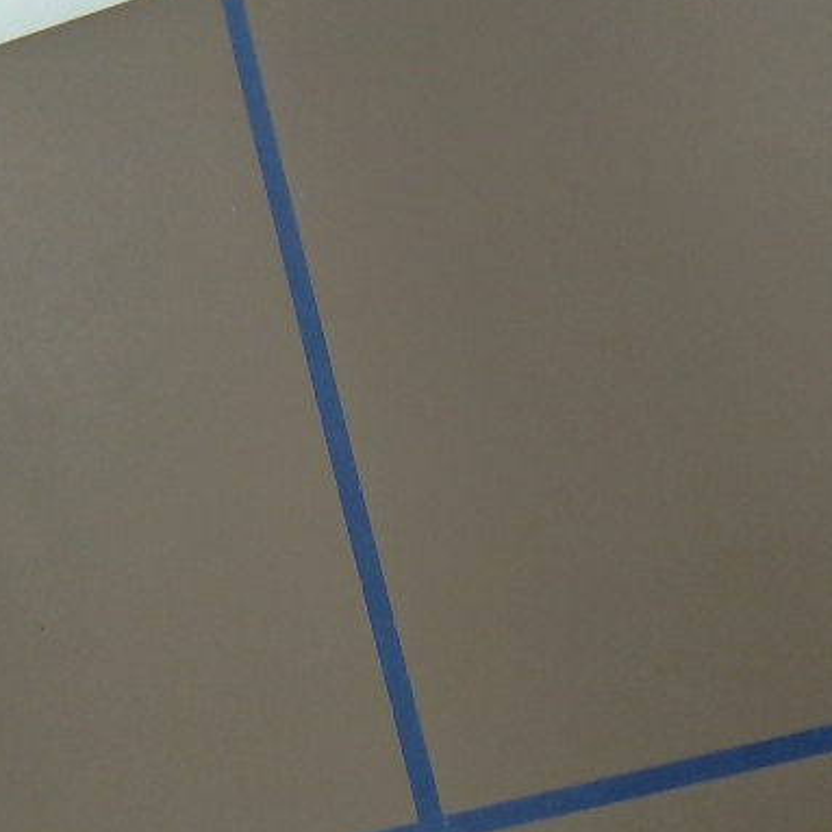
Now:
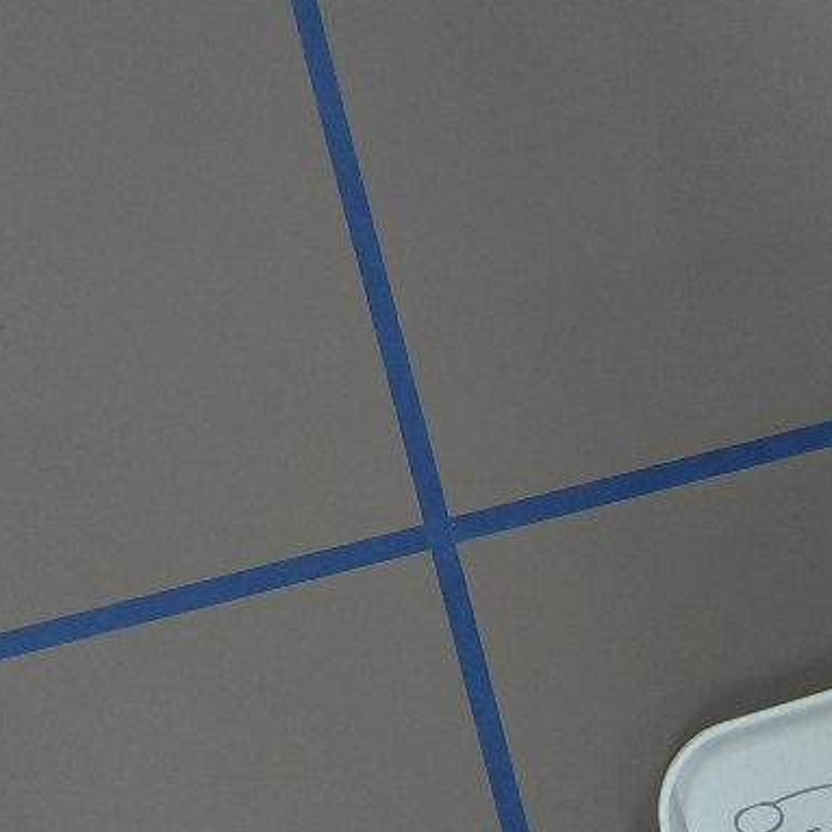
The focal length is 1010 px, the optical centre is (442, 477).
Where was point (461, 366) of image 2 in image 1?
[455, 662]
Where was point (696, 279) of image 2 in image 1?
[688, 575]
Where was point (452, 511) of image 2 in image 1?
[446, 809]
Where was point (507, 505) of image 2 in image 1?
[499, 804]
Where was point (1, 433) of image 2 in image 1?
[35, 722]
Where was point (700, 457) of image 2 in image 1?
[696, 759]
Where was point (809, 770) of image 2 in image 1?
out of view
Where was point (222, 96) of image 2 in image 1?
[239, 408]
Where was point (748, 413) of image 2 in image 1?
[745, 715]
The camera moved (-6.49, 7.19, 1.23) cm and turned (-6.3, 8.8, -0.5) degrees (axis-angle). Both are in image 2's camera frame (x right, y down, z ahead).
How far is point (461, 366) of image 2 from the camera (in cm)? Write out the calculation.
Same point in image 1: (455, 662)
Lens distortion: small
Without the rotation = (455, 662) rotated by (6.3, -8.8, 0.5) degrees = (299, 550)
Shift in y = 550 - 366 = 184 px
Pixels from centre = 550 - 477 = 73 px
Depth = (focal length · move down - pixels from centre · move ahead) / shift = (1010 · 7.19 - 73 · 1.23) / 184 = (7261.9 - 89.79) / 184 = 7172.11 / 184 = 39.0 cm
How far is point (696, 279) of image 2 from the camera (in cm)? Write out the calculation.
Same point in image 1: (688, 575)
Lens distortion: small
Without the rotation = (688, 575) rotated by (6.3, -8.8, 0.5) degrees = (527, 464)
Shift in y = 464 - 279 = 185 px
Pixels from centre = 464 - 477 = -13 px
Depth = (focal length · move down - pixels from centre · move ahead) / shift = (1010 · 7.19 - (-13) · 1.23) / 185 = (7261.9 - (-15.99)) / 185 = 7277.89 / 185 = 39.3 cm
